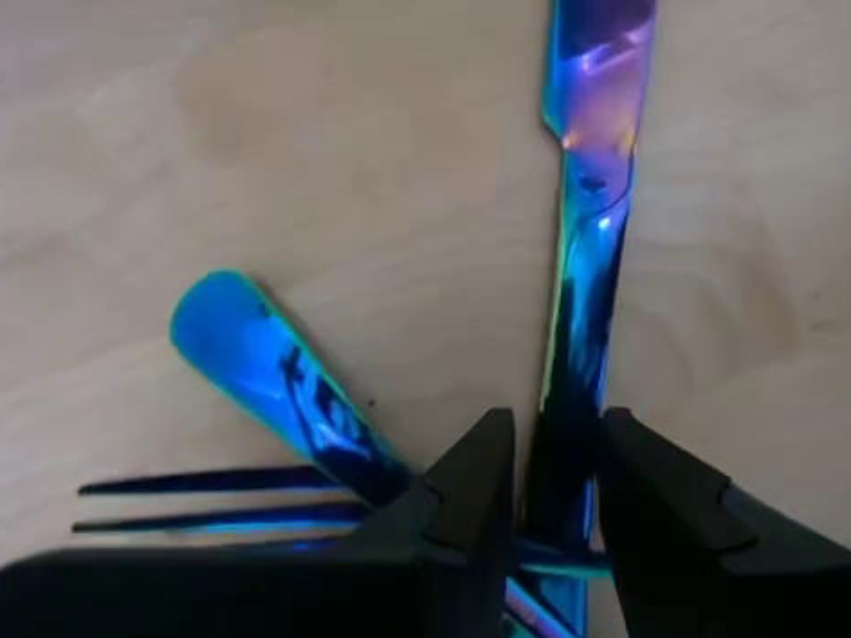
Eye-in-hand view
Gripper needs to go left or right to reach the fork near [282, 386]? Left.
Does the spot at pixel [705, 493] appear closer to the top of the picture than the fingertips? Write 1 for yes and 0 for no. 0.
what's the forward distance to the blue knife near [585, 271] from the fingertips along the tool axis About 6 mm.
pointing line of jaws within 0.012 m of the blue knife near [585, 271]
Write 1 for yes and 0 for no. 0
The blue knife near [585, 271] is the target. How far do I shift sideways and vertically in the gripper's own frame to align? Right: 5 mm and up: 28 mm.
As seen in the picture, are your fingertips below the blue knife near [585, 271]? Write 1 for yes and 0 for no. 1.
